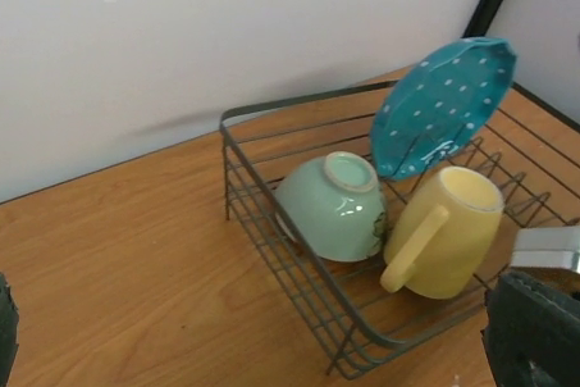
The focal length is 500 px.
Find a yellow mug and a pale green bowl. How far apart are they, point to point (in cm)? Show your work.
Yellow mug: pixel (442, 236), depth ≈ 41.7 cm
Pale green bowl: pixel (330, 196), depth ≈ 45.9 cm
Difference across the image ≈ 9.0 cm
Depth difference = 45.9 − 41.7 = 4.2 cm
Total distance = √(difference across the image² + depth difference²) = √(9.0² + 4.2²) = 9.9 cm
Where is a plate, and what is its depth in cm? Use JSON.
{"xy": [451, 94], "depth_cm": 55.4}
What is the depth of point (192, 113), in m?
0.59
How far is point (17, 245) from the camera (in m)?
0.45
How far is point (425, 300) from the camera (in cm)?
47.4
